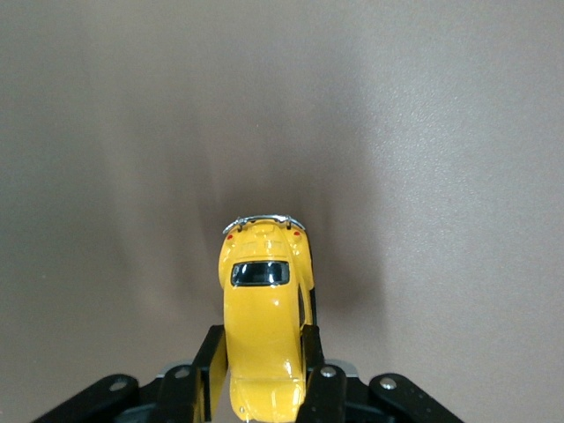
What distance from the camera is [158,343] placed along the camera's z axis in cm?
19.6

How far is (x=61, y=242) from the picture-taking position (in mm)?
196

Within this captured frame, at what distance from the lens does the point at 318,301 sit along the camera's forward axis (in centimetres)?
17.8

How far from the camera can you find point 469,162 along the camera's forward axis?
155 mm

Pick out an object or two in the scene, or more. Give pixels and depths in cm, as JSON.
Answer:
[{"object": "yellow beetle car", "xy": [263, 327], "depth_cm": 14.7}]

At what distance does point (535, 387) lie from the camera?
0.550ft

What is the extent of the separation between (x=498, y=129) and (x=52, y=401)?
0.295m

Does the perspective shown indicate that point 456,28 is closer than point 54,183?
Yes

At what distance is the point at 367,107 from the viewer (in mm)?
158

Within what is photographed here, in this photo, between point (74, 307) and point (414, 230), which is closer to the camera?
point (414, 230)

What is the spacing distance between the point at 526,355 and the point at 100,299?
22.9 centimetres

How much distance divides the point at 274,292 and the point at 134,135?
0.110 meters

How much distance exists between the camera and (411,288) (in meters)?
0.170

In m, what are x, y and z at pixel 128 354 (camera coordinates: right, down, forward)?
(-0.093, 0.083, 0.201)

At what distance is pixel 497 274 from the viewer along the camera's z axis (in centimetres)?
16.2

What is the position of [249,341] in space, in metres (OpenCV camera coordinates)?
(-0.015, 0.055, 0.148)

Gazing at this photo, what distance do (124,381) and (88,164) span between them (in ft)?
0.404
